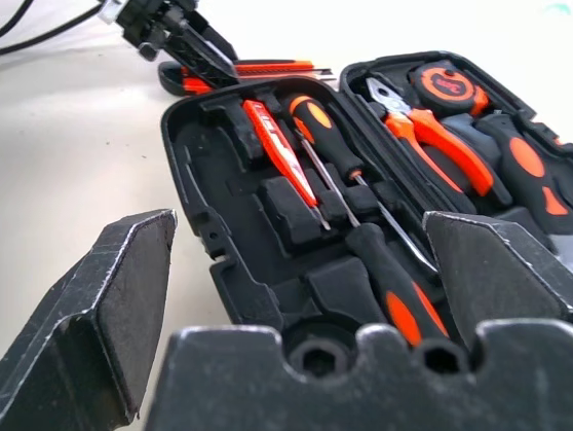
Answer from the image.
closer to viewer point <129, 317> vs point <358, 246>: point <129, 317>
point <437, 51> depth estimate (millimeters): 344
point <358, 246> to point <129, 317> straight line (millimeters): 165
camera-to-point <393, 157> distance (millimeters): 259
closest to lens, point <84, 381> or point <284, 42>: point <84, 381>
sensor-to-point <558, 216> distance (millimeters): 241
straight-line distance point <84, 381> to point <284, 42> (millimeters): 373
